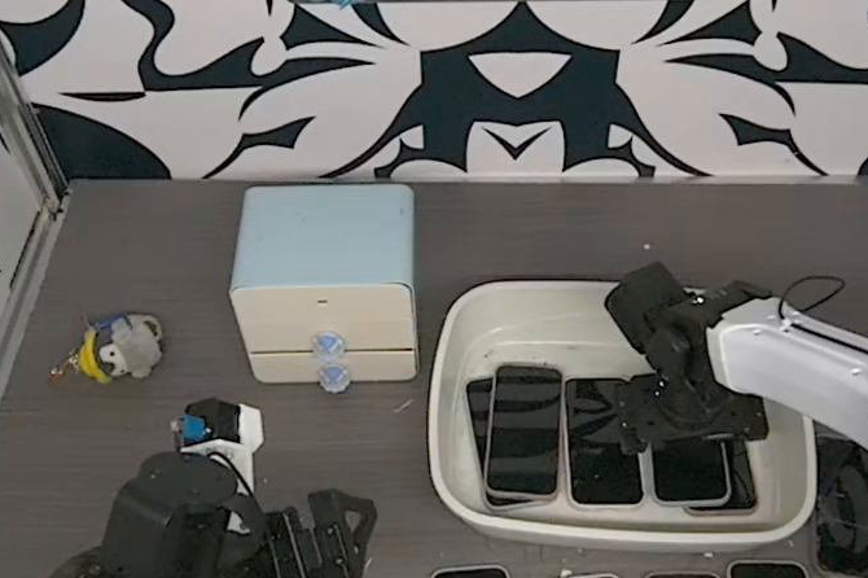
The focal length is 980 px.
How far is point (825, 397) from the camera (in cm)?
62.5
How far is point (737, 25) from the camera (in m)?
1.100
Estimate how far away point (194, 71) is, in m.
1.142
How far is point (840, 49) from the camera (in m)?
1.128
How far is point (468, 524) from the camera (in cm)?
87.2
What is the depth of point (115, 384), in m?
1.023
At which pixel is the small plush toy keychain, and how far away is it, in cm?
(125, 347), 101.7 cm
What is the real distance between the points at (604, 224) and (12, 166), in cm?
72.9
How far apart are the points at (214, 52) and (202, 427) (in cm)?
59.7
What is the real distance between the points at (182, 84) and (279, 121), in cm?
12.0
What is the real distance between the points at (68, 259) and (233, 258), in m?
0.357
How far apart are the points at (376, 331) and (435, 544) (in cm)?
21.4
